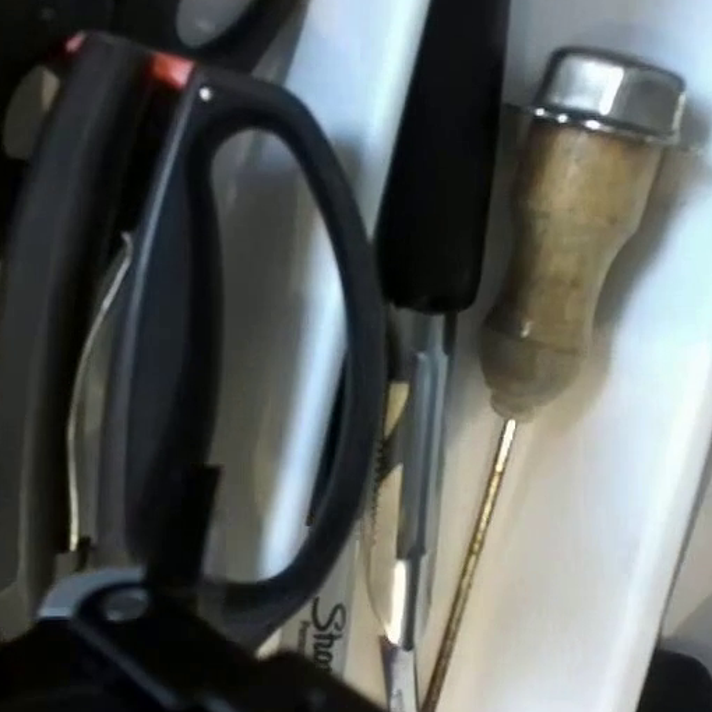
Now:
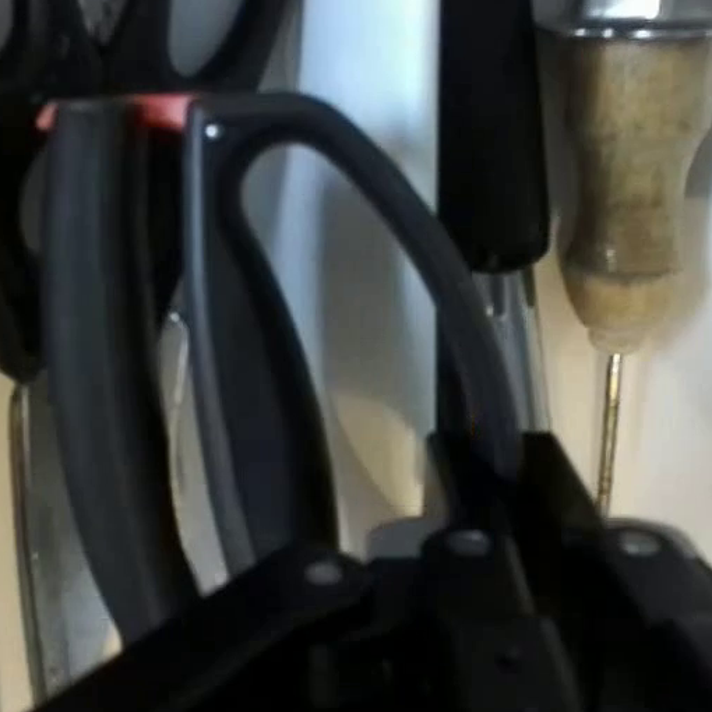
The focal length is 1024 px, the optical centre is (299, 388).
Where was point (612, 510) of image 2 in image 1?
[477, 575]
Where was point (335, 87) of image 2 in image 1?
[314, 97]
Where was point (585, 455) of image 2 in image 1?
[461, 514]
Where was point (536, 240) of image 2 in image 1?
[464, 290]
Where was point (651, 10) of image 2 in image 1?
[604, 107]
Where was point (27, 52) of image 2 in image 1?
out of view
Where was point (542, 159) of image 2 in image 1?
[483, 222]
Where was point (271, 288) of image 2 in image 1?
[212, 236]
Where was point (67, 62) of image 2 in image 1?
out of view
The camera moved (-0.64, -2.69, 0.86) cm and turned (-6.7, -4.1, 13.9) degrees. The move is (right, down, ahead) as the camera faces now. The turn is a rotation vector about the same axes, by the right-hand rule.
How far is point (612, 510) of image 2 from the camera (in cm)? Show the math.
In image 1: (477, 575)
Lens distortion: small
Without the rotation = (477, 575) rotated by (6.7, 4.1, -13.9) degrees = (576, 399)
Shift in y = 399 - 510 = -111 px
Pixels from centre = 399 - 388 = 11 px
Depth = (focal length × move down - pixels from centre × move ahead) / shift = (1024 × (-2.69) - 11 × 0.86) / (-111) = (-2754.56 - 9.46) / (-111) = -2764.02 / (-111) = 24.9 cm
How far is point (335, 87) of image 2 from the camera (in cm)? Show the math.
In image 1: (314, 97)
Lens distortion: small
Without the rotation = (314, 97) rotated by (6.7, 4.1, -13.9) degrees = (301, -41)
Shift in y = -41 - 87 = -128 px
Pixels from centre = -41 - 388 = -429 px
Depth = (focal length × move down - pixels from centre × move ahead) / shift = (1024 × (-2.69) - (-429) × 0.86) / (-128) = (-2754.56 - (-368.94)) / (-128) = -2385.62 / (-128) = 18.6 cm
